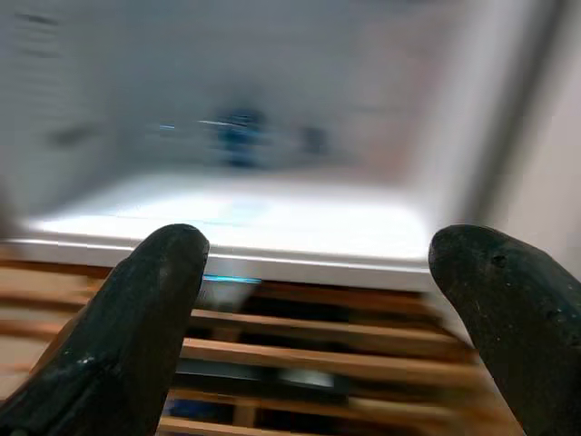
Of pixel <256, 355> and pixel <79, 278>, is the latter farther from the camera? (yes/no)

Yes.

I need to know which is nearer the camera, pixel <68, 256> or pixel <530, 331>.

I'd say pixel <530, 331>.

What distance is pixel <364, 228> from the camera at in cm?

About 33.6 cm.

